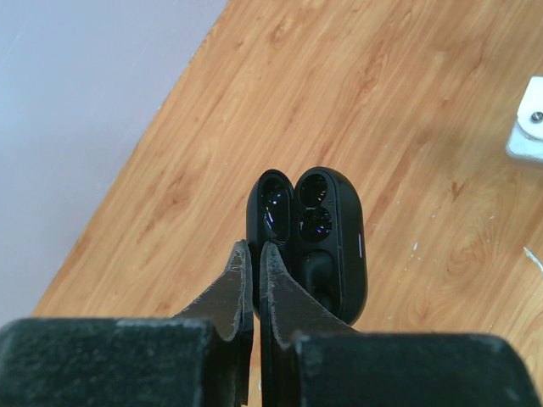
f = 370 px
In this image, the depth of the black charging case at <332, 242> is roughly 144 millimetres.
In this image, the depth of the spot at pixel <318, 142> is roughly 494 millimetres.
In this image, the depth of the spot at pixel <276, 246> is roughly 143 millimetres.
In this image, the depth of the spot at pixel <149, 255> is roughly 553 millimetres.
